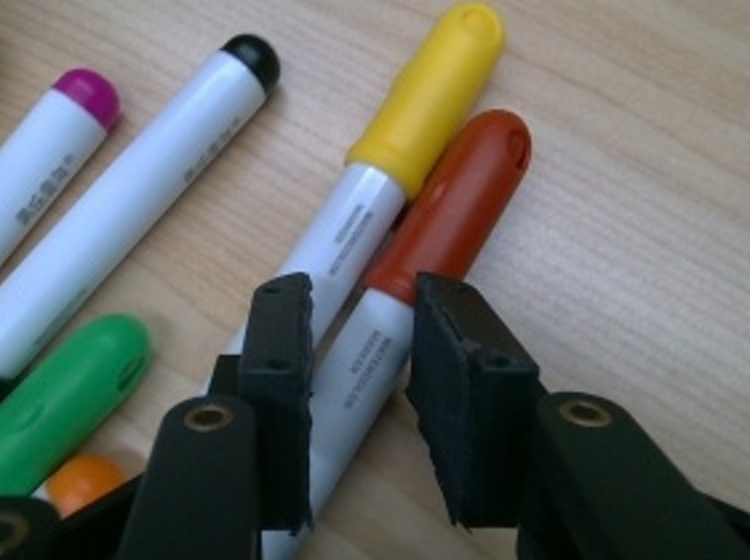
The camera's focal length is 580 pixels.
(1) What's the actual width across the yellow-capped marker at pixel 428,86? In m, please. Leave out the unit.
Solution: 0.017
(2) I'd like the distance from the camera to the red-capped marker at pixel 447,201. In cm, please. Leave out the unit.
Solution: 11.5
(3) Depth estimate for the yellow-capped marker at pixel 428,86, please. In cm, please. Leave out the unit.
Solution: 12.0
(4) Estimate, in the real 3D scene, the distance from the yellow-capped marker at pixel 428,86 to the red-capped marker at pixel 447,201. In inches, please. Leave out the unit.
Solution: 1.0
